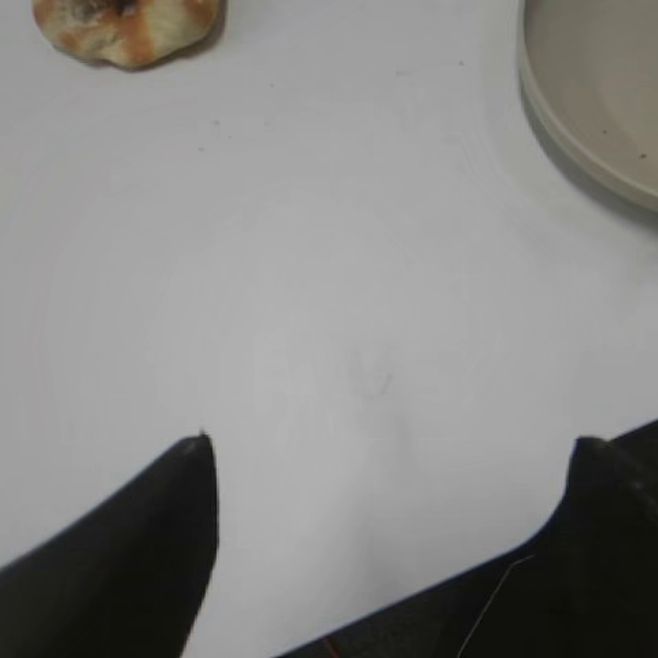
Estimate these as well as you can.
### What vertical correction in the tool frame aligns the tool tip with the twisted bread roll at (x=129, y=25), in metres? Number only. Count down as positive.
-0.083

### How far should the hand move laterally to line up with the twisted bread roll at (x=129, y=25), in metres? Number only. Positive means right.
-0.139

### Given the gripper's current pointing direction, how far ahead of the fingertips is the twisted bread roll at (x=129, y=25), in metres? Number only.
0.306

